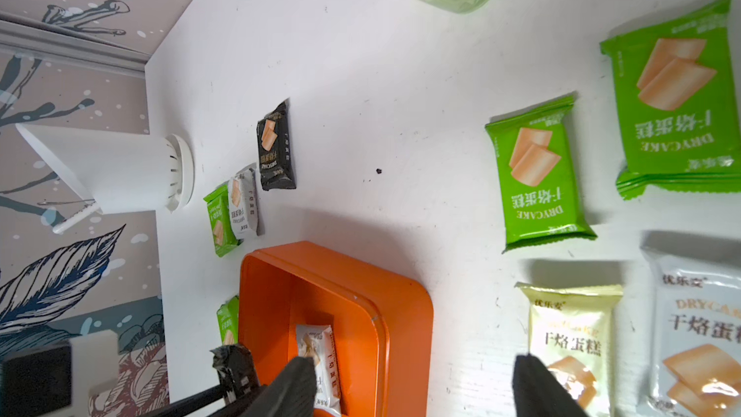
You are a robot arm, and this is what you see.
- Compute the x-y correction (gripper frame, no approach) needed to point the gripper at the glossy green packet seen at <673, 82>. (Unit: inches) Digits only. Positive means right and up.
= +4.9, +2.3
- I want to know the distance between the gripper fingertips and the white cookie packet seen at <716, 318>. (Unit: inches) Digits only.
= 5.8
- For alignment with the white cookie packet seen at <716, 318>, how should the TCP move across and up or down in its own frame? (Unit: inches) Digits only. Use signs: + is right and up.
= +5.4, -1.1
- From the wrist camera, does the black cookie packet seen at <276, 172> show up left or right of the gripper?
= left
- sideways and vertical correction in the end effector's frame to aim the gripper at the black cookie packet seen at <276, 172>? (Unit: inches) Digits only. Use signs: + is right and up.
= -5.8, -2.5
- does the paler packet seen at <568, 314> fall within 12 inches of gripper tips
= Yes
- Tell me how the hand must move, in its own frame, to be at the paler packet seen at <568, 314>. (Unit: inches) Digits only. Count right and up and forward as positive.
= +3.4, -2.2, +2.9
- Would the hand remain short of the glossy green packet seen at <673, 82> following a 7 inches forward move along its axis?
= No
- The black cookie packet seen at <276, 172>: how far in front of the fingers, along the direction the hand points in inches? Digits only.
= 10.4
